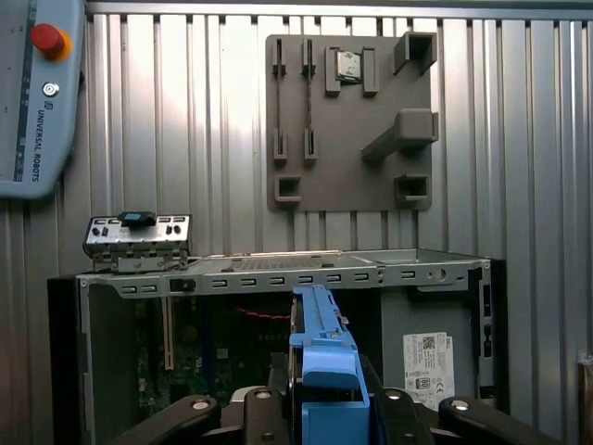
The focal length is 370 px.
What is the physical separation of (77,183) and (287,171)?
256 millimetres

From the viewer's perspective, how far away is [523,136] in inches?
18.79

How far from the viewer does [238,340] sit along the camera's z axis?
436 mm

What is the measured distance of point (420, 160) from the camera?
0.461 metres

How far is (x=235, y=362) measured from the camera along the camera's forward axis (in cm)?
43.6

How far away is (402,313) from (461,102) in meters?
0.314

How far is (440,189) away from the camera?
0.470m

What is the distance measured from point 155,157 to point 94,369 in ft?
0.840

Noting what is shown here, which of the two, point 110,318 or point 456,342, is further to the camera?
point 110,318

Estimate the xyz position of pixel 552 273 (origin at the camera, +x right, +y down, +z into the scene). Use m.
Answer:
(0.339, 0.061, 0.479)

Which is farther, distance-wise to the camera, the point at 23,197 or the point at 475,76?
the point at 475,76

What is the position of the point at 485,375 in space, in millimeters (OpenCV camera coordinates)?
(156, 123, 301)

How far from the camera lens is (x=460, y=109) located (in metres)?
0.472

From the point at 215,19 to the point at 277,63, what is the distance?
4.08 inches

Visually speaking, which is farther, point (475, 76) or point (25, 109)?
point (475, 76)

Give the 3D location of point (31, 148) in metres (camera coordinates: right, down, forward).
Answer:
(-0.297, -0.088, 0.405)

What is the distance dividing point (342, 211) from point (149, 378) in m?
0.306

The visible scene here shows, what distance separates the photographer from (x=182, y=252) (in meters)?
0.326

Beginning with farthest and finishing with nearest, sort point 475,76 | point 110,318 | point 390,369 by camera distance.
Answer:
point 475,76, point 110,318, point 390,369

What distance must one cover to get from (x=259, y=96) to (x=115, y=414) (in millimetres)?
379

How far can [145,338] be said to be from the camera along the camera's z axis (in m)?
0.429

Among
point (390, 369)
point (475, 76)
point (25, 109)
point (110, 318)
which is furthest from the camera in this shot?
point (475, 76)

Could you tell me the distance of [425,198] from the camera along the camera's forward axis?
422mm
